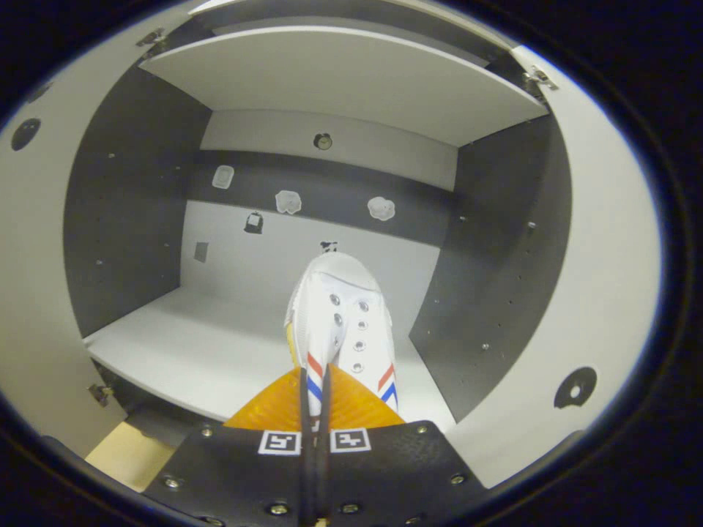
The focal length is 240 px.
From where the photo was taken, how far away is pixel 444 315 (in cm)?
34.9

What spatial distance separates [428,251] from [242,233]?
1.121 ft

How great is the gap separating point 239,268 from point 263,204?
143 millimetres

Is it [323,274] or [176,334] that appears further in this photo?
[176,334]

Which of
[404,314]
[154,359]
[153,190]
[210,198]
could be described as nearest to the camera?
[154,359]

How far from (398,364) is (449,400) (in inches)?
4.79

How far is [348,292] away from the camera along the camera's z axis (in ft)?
0.545

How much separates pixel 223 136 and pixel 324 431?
1.630 feet

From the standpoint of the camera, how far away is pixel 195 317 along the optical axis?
1.043ft

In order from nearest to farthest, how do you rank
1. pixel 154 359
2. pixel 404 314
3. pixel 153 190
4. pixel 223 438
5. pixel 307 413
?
pixel 223 438, pixel 307 413, pixel 154 359, pixel 153 190, pixel 404 314

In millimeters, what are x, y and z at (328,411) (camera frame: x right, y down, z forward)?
(-7, 75, 86)

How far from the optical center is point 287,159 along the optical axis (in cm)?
36.5

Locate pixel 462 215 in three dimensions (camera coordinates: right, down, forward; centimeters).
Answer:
(18.7, -8.9, 35.8)

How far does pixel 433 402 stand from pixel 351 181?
407 mm

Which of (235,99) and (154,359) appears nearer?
(154,359)

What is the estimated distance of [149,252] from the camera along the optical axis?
285mm

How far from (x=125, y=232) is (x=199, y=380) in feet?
0.841

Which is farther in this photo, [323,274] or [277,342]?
[277,342]

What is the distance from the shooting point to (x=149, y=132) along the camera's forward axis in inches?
7.64

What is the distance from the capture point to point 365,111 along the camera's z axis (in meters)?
0.323

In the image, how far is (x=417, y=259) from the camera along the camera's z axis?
42.6cm

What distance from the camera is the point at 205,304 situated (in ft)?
1.192

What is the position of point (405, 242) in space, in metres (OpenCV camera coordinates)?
(0.098, -0.042, 0.418)
